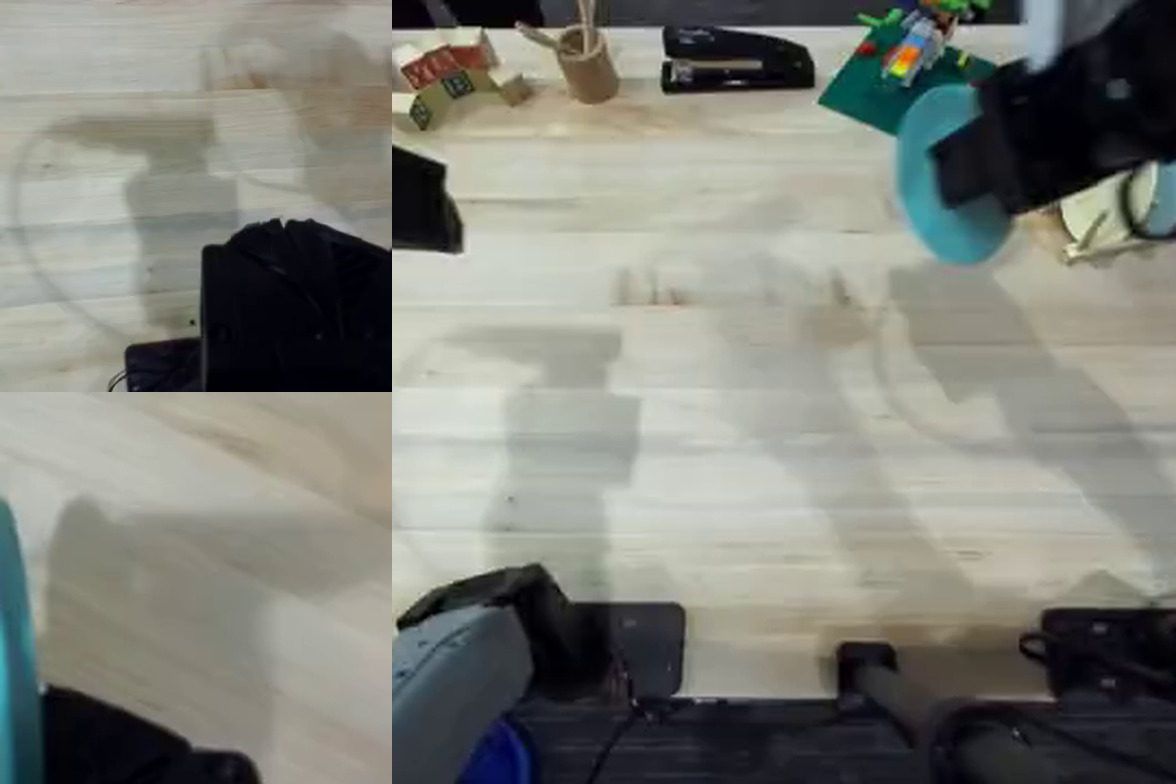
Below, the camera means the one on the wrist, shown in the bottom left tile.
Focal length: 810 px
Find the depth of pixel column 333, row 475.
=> 0.407 m.
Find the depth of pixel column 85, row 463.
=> 0.390 m.
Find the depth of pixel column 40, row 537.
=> 0.388 m.
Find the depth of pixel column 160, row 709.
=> 0.401 m.
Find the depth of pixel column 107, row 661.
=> 0.395 m.
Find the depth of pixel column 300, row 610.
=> 0.409 m.
